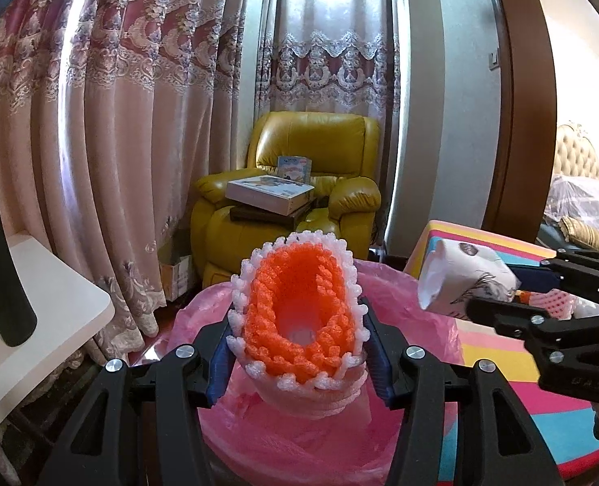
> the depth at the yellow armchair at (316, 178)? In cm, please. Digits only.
148.0
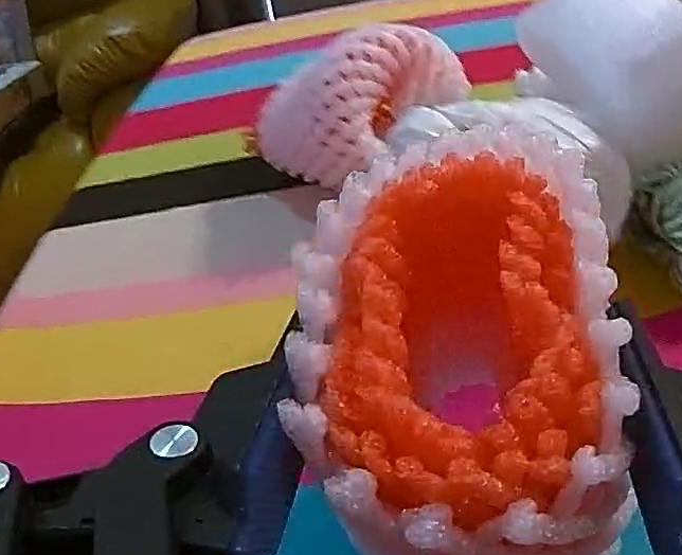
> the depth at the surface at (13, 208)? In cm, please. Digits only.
97.0
